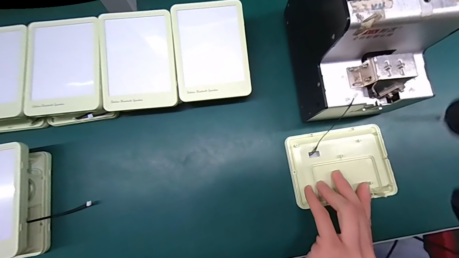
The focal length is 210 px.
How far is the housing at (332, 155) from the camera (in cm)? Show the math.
Edge pixels: (290, 176), (389, 159)
Physical span ≈ 13.8 cm
Span in pixels = √((389 - 290)² + (176 - 159)²) = 100 px
Depth = focal length · physical span / span in pixels = 210 · 13.8 / 100 = 29.0 cm
